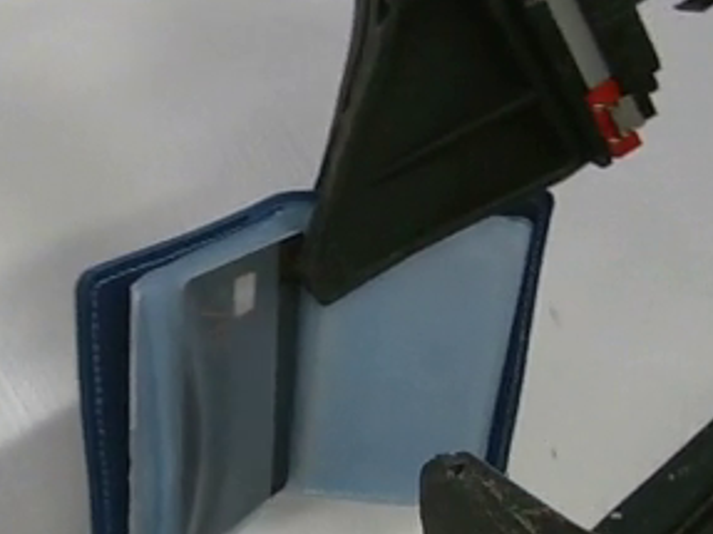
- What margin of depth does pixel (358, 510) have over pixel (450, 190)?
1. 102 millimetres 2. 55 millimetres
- 1
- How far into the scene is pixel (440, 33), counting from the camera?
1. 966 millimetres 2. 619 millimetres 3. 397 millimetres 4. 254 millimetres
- 4
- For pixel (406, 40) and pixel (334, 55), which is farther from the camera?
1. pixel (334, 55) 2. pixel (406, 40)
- 1
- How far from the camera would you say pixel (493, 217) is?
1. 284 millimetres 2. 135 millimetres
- 1
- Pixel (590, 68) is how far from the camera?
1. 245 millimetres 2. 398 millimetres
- 1
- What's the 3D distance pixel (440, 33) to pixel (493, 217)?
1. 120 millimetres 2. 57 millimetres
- 2
